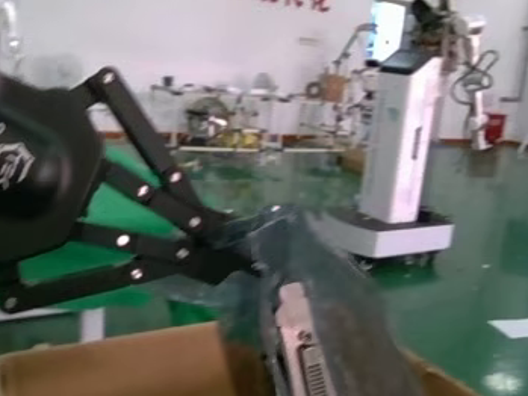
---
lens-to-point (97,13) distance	5.95 metres
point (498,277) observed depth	3.24 metres
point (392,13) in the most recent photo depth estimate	7.18 metres
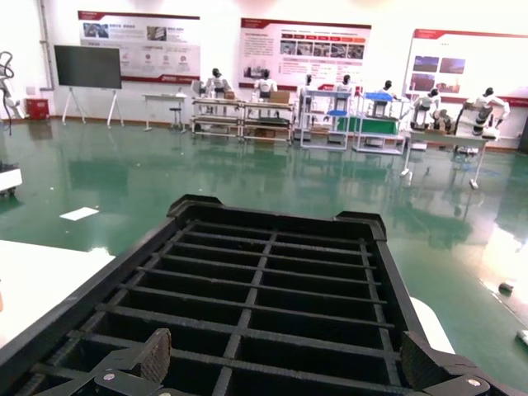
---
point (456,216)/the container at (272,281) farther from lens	point (456,216)
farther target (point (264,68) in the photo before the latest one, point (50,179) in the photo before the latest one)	point (264,68) in the photo before the latest one
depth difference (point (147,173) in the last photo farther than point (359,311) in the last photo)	3.50 metres
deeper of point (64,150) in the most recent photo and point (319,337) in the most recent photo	point (64,150) in the most recent photo
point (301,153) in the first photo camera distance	6.53 metres
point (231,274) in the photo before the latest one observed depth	0.28 metres
